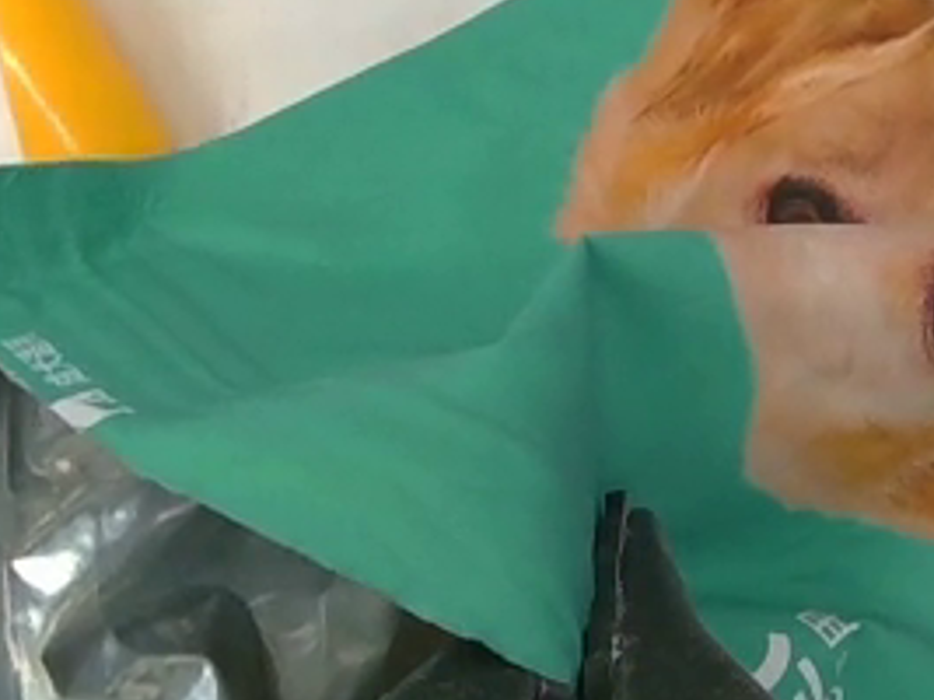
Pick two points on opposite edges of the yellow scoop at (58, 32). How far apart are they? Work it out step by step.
Real size ≈ 3.3 cm
Endpoints: (0, 70), (91, 12)
Size in pixels = √((91 − 0)² + (70 − 12)²) = 108 px
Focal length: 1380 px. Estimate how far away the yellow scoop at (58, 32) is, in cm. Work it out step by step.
Depth = focal length × real size / size in pixels = 1380 × 3.3 / 108 = 42.2 cm
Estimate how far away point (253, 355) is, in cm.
14.9
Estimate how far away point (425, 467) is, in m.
0.121
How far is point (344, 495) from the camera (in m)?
0.118
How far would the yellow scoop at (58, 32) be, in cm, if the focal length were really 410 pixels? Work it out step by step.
Depth = focal length × real size / size in pixels = 410 × 3.3 / 108 = 12.5 cm
